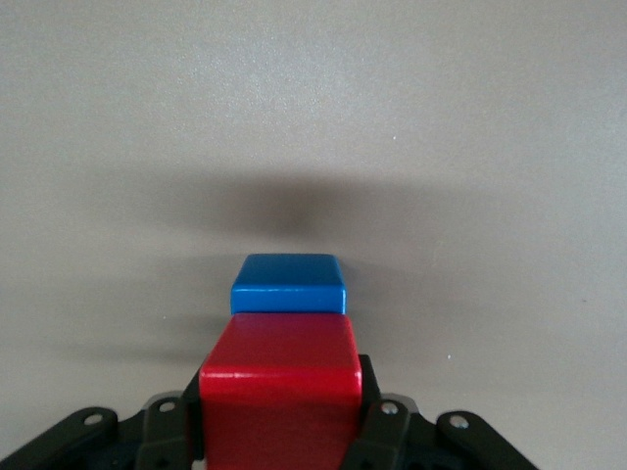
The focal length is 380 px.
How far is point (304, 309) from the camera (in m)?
0.16
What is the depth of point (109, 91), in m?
0.18
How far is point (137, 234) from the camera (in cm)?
20.0
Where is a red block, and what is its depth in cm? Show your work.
Position in the image: (281, 372)
Opposite edges: (200, 391), (361, 391)
Span in the image = 361 - 200 = 161 px
Real span ≈ 5.0 cm
Depth = focal length * real span / span in the image = 380 * 5.0 / 161 = 11.8 cm
